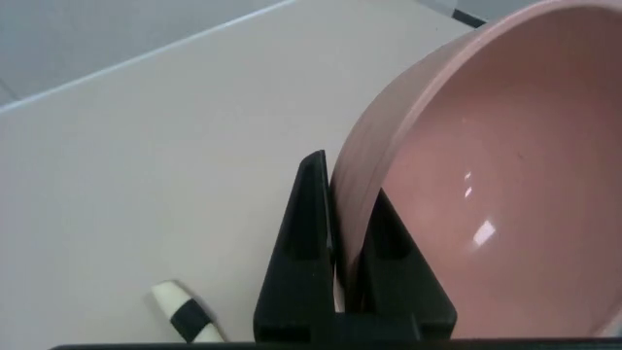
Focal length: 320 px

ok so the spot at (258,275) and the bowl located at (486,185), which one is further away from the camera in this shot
The spot at (258,275), it's more distant.
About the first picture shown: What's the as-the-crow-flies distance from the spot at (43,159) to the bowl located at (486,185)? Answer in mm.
419 mm or so.
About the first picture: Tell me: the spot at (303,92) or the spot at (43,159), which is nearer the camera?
Looks like the spot at (43,159).
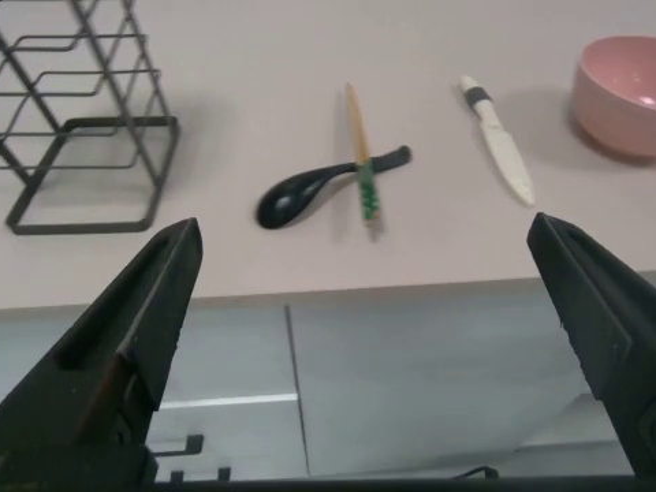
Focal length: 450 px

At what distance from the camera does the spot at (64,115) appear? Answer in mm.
Estimated at 467 mm.
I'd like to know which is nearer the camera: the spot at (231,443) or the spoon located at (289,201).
That would be the spoon located at (289,201).
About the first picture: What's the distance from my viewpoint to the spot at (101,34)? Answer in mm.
Maybe 405 mm.
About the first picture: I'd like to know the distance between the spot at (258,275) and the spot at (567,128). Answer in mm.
Looks like 234 mm.
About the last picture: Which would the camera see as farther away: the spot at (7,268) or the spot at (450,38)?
The spot at (450,38), by depth.
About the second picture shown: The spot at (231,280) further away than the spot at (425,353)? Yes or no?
no
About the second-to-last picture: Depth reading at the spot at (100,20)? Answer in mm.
Looks like 394 mm.
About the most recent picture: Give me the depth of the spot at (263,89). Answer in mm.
It's roughly 515 mm from the lens.
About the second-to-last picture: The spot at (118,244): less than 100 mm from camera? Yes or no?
no
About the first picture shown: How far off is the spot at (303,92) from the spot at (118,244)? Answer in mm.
~290 mm
